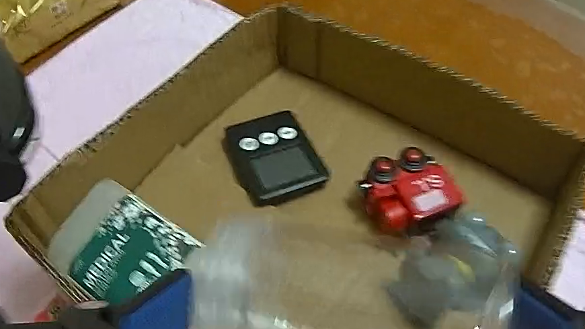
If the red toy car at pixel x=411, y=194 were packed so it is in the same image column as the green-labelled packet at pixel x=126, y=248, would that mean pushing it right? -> no
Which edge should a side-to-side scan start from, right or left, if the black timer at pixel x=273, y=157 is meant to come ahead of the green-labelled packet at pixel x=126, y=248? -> right
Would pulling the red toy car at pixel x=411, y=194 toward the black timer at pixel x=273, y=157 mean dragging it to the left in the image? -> yes
